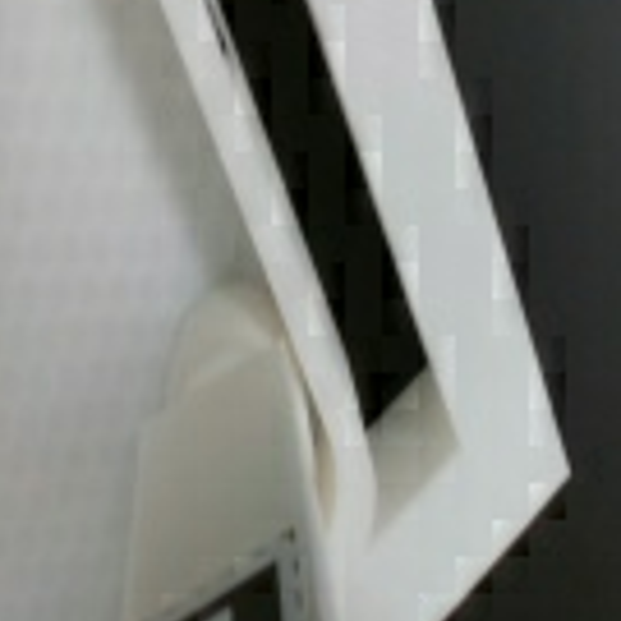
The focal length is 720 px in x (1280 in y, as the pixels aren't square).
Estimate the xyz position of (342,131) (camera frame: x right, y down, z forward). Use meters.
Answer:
(0.008, -0.024, 0.176)

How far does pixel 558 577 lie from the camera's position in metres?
0.21

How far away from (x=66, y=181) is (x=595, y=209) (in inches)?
5.16

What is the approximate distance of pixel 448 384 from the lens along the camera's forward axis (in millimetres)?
161

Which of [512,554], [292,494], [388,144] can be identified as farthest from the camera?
[512,554]

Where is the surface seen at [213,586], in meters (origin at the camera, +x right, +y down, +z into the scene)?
(-0.016, 0.025, 0.119)

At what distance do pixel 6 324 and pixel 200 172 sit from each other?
1.94 inches

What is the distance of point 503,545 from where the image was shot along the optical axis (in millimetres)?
170

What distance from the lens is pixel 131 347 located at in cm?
17.9

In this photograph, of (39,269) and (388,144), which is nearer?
(388,144)

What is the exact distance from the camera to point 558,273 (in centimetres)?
18.9

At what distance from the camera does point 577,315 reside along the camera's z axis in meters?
0.19

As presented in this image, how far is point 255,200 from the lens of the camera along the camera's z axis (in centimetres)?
14.4

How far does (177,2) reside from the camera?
13.8cm

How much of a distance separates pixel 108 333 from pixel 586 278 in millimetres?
123

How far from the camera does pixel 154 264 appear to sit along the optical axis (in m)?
0.18

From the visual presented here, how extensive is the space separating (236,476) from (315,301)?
0.097ft

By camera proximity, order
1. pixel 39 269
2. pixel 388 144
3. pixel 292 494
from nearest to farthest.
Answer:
pixel 292 494, pixel 388 144, pixel 39 269

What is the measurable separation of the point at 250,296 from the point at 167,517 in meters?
0.04

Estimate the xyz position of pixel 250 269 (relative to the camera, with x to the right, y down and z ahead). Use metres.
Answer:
(-0.014, -0.006, 0.178)

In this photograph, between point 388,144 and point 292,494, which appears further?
point 388,144

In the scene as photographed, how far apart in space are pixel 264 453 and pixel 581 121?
0.10 meters

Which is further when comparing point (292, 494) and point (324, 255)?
point (324, 255)
